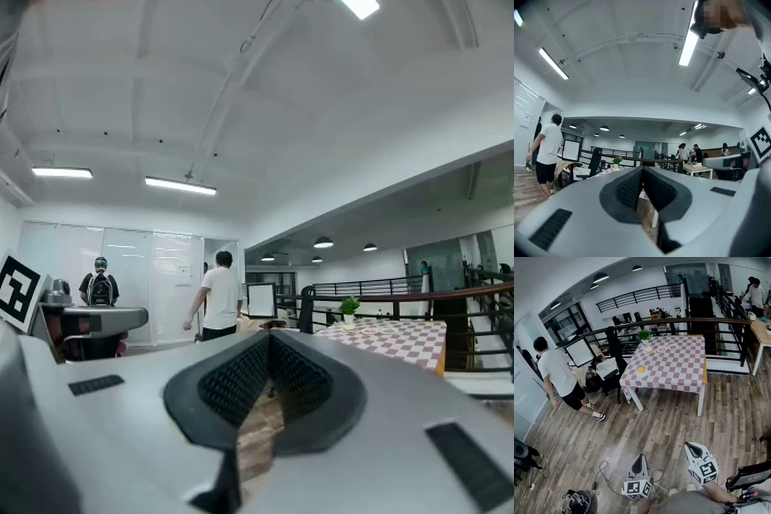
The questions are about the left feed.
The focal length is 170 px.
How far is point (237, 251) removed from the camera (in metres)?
4.26

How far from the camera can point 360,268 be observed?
6.58 metres

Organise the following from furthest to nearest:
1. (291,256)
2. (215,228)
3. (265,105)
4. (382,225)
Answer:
(291,256) > (382,225) > (215,228) > (265,105)

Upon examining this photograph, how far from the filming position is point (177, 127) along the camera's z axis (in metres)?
2.25

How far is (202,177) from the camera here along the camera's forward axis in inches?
138.59

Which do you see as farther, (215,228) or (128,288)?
(215,228)

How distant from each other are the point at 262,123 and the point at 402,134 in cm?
214.4

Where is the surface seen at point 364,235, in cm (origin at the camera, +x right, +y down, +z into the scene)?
(457.6, -90.1, 625.8)

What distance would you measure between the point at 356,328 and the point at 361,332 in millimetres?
127

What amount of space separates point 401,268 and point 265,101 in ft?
22.82

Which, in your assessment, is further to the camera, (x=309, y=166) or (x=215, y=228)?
(x=215, y=228)

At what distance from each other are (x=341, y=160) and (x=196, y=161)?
279.2 centimetres

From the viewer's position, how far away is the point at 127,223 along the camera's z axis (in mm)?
3088

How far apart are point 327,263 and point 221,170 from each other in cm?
678.3

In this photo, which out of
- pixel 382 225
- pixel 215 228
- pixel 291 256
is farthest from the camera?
pixel 291 256

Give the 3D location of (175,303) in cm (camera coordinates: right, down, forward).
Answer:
(-174.9, 101.1, 337.7)

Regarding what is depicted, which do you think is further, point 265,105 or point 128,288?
point 128,288

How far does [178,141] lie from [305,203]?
8.451 feet

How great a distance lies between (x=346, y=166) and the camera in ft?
6.09

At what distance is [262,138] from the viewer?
270.0 centimetres

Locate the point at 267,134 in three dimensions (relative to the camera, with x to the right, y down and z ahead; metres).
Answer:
(0.160, -2.235, 2.601)

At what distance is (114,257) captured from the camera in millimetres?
2902

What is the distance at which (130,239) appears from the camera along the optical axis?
3102 mm
